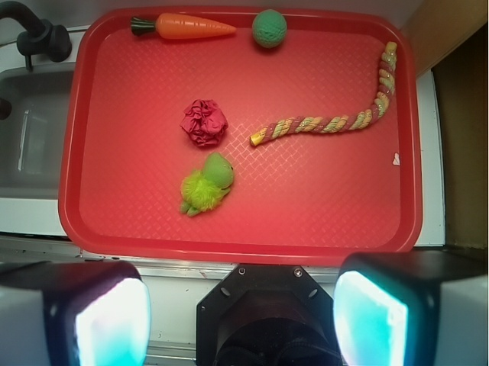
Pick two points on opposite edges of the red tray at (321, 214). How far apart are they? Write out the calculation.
True size ≈ 40.9 cm
Edge pixels: (67, 128), (419, 142)
Size in the image = √((419 − 67)² + (142 − 128)²) = 352 px
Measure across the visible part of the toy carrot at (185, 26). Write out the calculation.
True size ≈ 13.1 cm
Edge pixels: (130, 23), (235, 30)
Size in the image = √((235 − 130)² + (30 − 23)²) = 105 px
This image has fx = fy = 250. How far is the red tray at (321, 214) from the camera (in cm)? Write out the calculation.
Depth = focal length × true size ÷ size in the image = 250 × 40.9 ÷ 352 = 29.0 cm
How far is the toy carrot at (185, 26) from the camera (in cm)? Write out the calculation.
Depth = focal length × true size ÷ size in the image = 250 × 13.1 ÷ 105 = 31.2 cm
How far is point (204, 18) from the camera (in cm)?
30.0
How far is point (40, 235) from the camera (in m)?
0.304
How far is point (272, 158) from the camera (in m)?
0.291
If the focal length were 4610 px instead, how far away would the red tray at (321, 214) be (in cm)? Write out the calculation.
Depth = focal length × true size ÷ size in the image = 4610 × 40.9 ÷ 352 = 535.7 cm
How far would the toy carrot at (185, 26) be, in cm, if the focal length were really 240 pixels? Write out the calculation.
Depth = focal length × true size ÷ size in the image = 240 × 13.1 ÷ 105 = 29.9 cm
